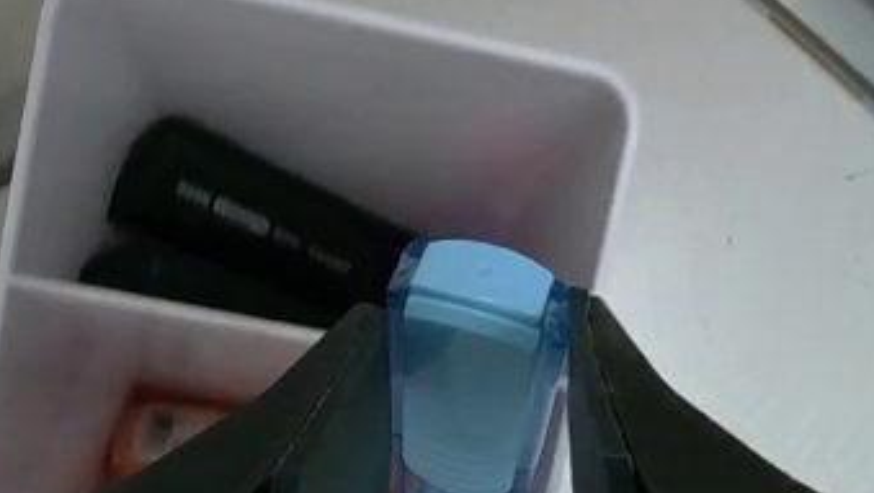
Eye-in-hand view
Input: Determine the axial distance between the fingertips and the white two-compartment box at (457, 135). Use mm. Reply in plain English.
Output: Still 56 mm.
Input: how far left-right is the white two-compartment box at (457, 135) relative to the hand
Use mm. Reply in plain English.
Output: Looks like 6 mm to the left.
